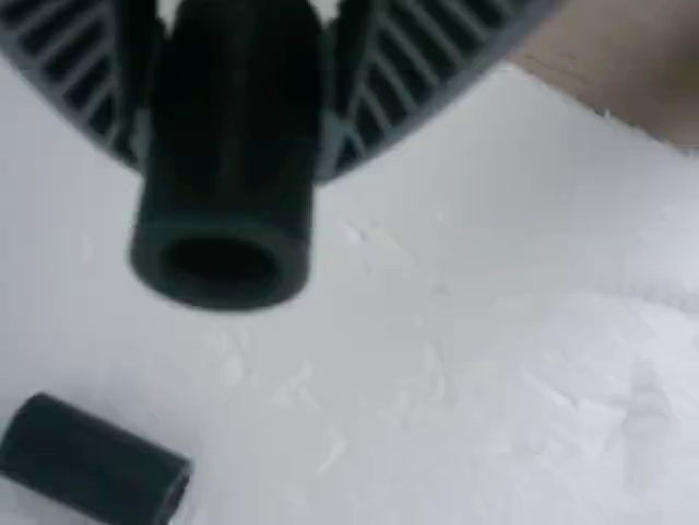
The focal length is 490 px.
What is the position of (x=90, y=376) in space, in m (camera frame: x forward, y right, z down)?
(0.230, -0.116, 0.056)

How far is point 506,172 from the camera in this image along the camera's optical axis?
8.65 inches

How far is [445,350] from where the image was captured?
230mm

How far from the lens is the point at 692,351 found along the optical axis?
9.03 inches

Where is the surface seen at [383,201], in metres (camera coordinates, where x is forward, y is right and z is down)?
(0.222, 0.018, -0.024)

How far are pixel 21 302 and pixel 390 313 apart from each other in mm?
168

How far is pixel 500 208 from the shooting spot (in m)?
0.222

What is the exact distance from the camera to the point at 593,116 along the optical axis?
0.714 feet

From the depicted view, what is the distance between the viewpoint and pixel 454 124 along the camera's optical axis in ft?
0.714

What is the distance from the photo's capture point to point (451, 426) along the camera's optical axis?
0.765 ft

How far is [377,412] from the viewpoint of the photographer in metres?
0.233

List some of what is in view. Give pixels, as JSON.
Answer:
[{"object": "sleeve", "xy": [224, 218]}]

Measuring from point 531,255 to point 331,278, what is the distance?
0.298 feet

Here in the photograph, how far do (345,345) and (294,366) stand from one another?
26 millimetres
